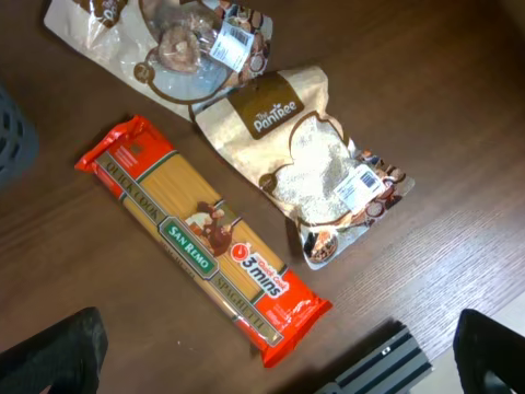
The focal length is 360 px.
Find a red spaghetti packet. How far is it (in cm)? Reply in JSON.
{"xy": [256, 289], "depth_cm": 38.5}
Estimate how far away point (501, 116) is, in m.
0.461
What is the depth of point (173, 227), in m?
0.382
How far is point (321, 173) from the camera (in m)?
0.423
